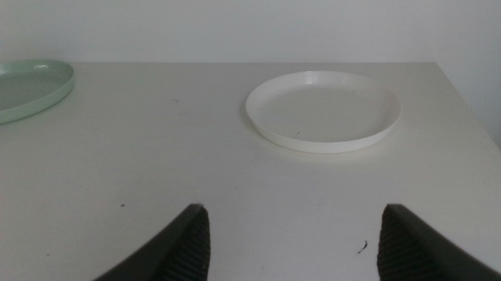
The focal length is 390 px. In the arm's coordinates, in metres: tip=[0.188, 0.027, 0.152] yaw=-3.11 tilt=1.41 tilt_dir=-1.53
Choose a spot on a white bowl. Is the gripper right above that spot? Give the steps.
White bowl: pixel (323, 110)
Going straight down, the gripper lands: below the picture
Error right in the picture ≈ 0.046 m
Error up in the picture ≈ 0.347 m
Picture right, in the arm's axes = (cos(yaw), sin(yaw)) = (cos(-3.11), sin(-3.11)) = (-1.000, -0.032)
Picture up, in the arm's axes = (-sin(yaw), cos(yaw)) = (0.032, -1.000)
Move = error right · picture right + error up · picture up = 0.046 · (-1.000, -0.032) + 0.347 · (0.032, -1.000) = (-0.035, -0.348) m
Target = tip + move = (0.188, 0.027) + (-0.035, -0.348) = (0.153, -0.321) m
Distance to move = √((-0.035)² + (-0.348)²) = 0.350 m
Lined up (within 0.02 m)? 0.350 ≥ 0.02, so no
